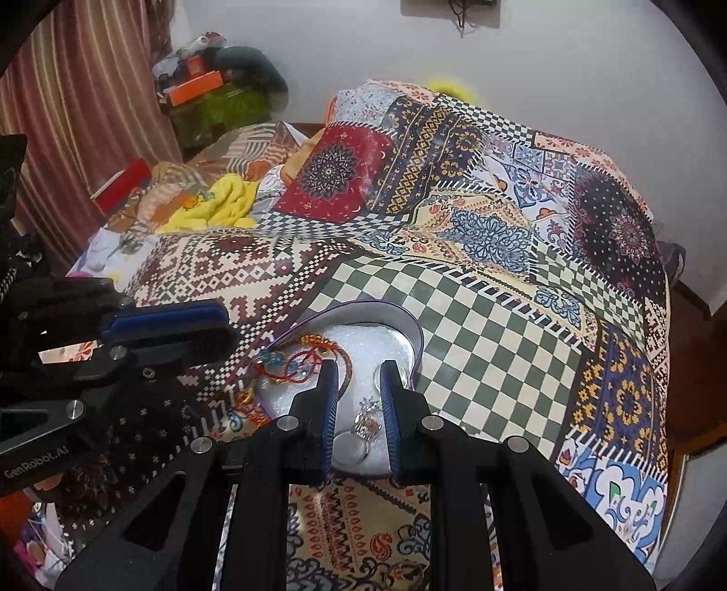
Q1. From the camera, how far is pixel column 158, row 147 in cm? Digits only.
A1. 120.0

Q2. Depth check: is pixel column 415, row 256 in front of pixel column 192, row 358 from the camera's point of view? Write 1 for yes and 0 for no.
A2. 0

Q3. What distance separates pixel column 166, row 479 from the camera in cm? Digits only.
A3. 4.8

Q4. How far apart are pixel column 396, row 239 and pixel column 302, row 337 in real space, point to point in cm? Digits only.
A4. 15.7

Q5. Find the distance between pixel column 396, row 239 and the camera. Use cm. Digits only.
A5. 27.3

